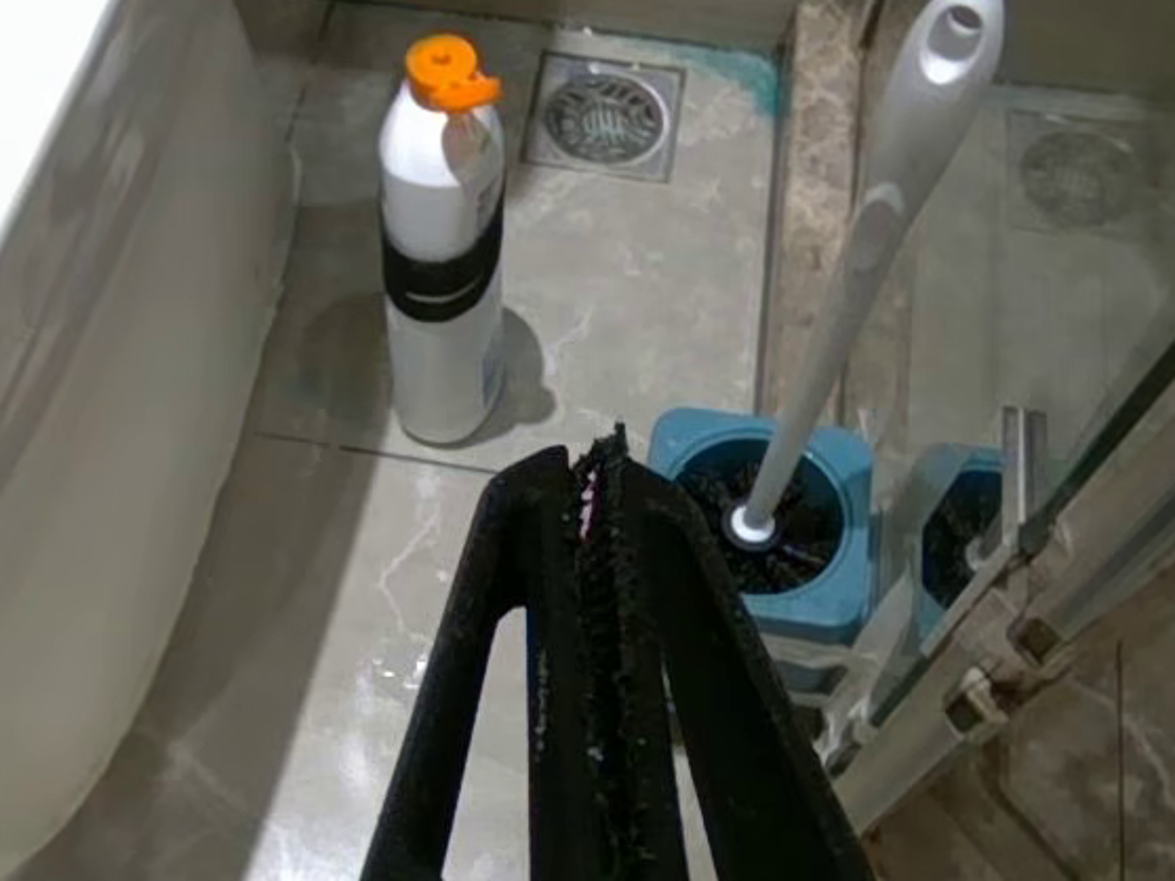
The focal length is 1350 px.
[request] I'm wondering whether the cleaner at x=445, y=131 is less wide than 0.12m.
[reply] yes
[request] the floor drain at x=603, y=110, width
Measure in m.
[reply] 0.093m, roughly.
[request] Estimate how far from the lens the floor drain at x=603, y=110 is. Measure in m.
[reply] Estimated at 0.901m.
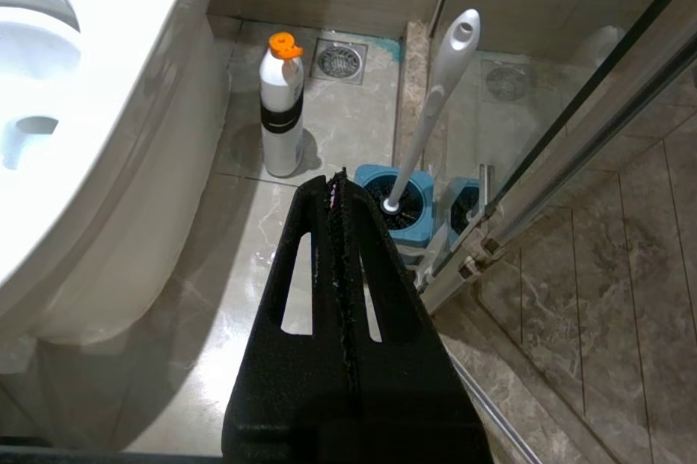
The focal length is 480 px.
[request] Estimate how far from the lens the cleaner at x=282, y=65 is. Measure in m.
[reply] Estimated at 0.583m.
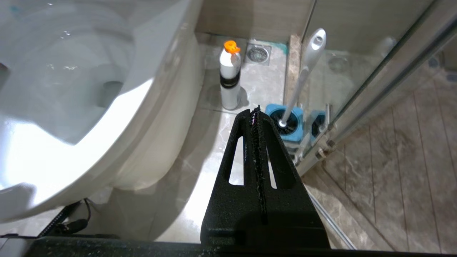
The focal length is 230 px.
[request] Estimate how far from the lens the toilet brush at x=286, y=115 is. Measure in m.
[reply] Estimated at 0.545m.
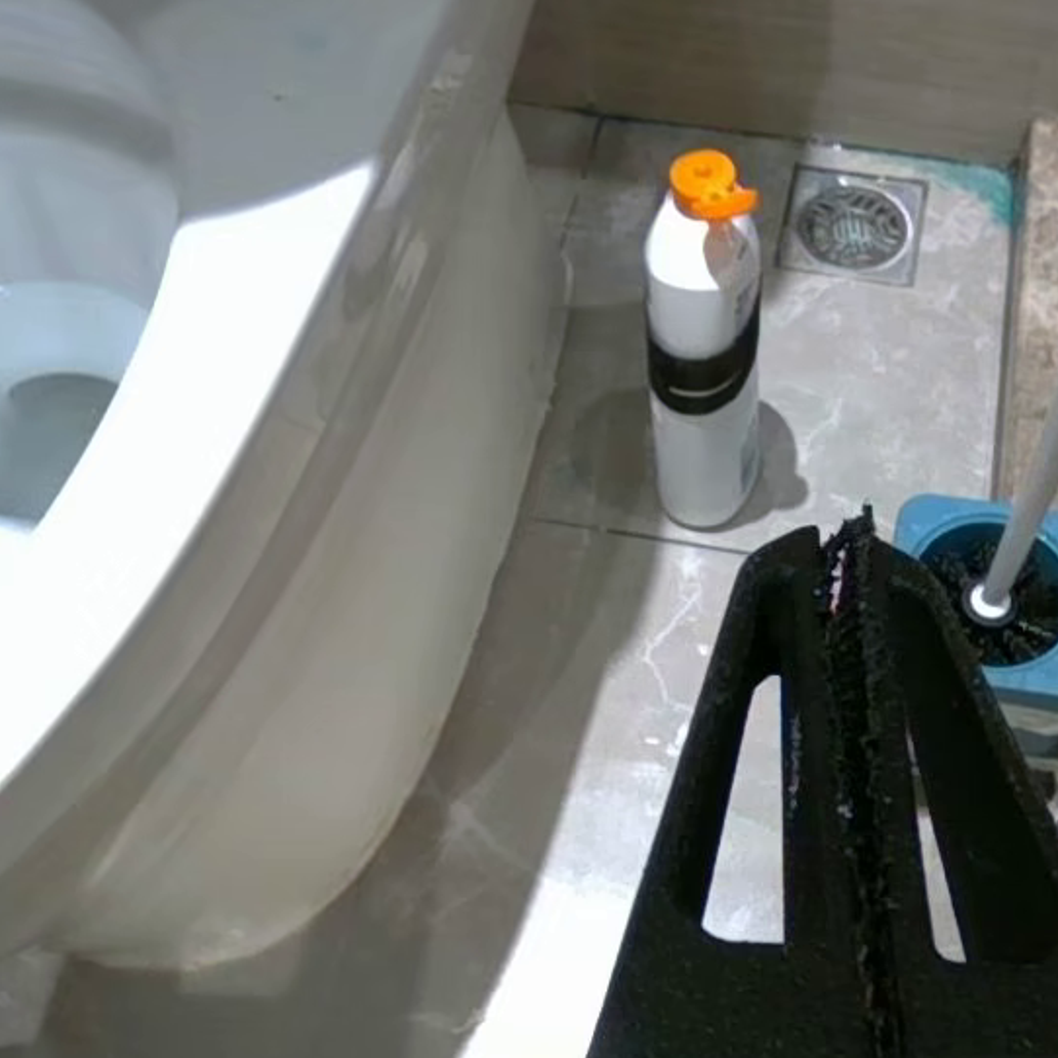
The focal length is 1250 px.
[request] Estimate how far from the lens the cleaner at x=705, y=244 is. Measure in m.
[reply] Estimated at 0.583m.
